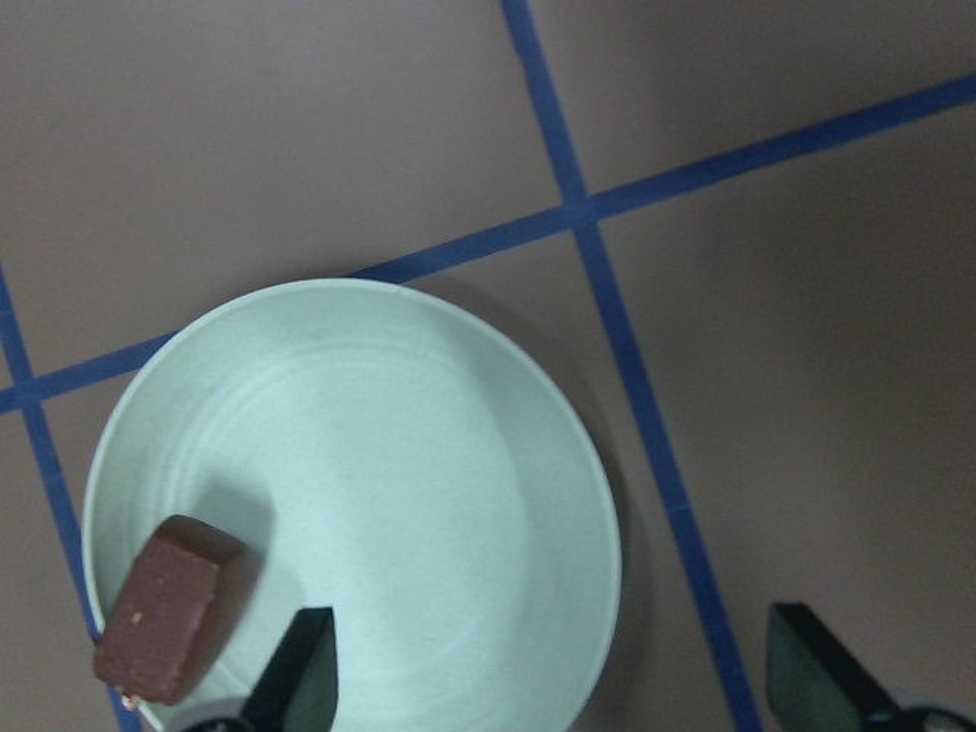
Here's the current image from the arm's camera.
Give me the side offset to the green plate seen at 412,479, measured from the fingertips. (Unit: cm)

4 centimeters left.

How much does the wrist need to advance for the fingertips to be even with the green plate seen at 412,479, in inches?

4 inches.

